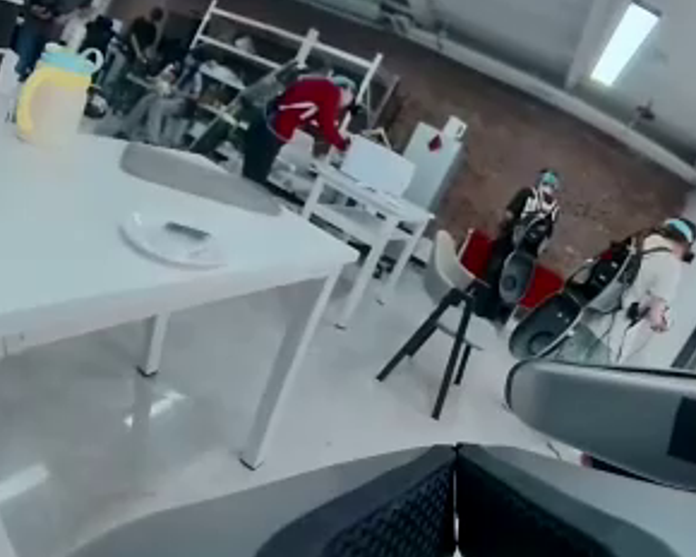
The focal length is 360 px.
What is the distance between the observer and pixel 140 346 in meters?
1.386

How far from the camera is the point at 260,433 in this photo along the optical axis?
3.512ft

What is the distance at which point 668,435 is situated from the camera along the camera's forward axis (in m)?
0.074

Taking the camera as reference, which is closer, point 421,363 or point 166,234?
point 166,234

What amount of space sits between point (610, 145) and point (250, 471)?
4.306 meters

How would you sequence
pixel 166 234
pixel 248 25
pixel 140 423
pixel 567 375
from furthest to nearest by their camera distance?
pixel 248 25 → pixel 140 423 → pixel 166 234 → pixel 567 375

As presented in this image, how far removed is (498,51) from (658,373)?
14.960 ft

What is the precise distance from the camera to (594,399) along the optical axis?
0.303ft

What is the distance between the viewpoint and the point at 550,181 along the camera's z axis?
2621mm

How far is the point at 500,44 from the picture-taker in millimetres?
3407

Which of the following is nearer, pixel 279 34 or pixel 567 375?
pixel 567 375

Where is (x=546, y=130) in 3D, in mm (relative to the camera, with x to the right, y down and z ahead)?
(2116, -1667, 3407)

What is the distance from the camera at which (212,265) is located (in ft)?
1.665

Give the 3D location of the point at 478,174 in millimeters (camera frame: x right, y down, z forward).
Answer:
(1423, -1185, 3773)

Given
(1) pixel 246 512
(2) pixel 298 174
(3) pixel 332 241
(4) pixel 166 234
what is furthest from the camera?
(2) pixel 298 174

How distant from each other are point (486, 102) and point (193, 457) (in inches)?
161.33

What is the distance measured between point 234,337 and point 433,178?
8.808 feet

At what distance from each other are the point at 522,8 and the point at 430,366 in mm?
3254

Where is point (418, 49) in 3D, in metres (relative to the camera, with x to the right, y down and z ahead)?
(0.711, -2.734, 3.823)

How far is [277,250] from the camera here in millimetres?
683

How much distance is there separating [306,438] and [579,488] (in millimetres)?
1383

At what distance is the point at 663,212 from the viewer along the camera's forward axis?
9.954 ft

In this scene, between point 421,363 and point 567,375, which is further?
point 421,363
